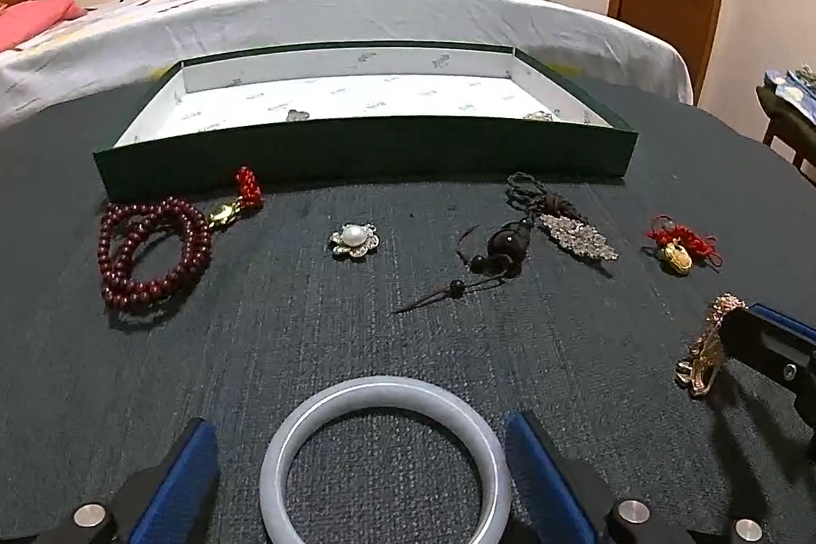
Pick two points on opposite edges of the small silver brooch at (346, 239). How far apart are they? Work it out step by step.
Physical span ≈ 2.1 cm
Endpoints: (329, 239), (378, 241)
Span in pixels = sqrt((378 - 329)^2 + (241 - 239)^2) = 49 px
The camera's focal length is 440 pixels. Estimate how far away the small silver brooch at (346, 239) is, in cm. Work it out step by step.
Depth = focal length * physical span / span in pixels = 440 * 2.1 / 49 = 18.9 cm
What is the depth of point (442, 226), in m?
0.205
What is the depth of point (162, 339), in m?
0.156
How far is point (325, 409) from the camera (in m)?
0.128
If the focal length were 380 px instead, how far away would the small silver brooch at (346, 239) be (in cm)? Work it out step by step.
Depth = focal length * physical span / span in pixels = 380 * 2.1 / 49 = 16.3 cm
